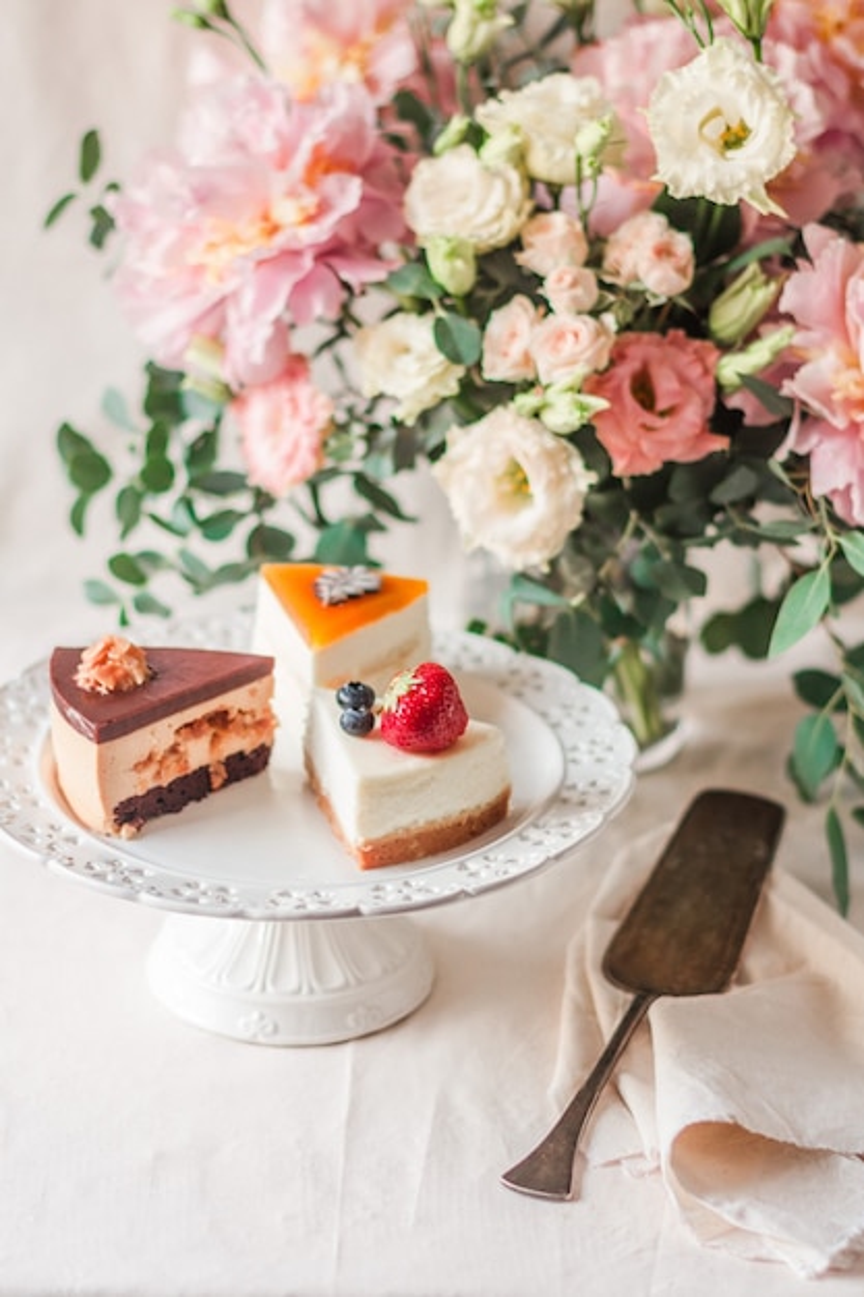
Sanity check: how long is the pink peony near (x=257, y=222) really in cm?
14.6
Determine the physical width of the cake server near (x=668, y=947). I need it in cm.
5.3
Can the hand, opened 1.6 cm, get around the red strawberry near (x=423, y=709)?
No
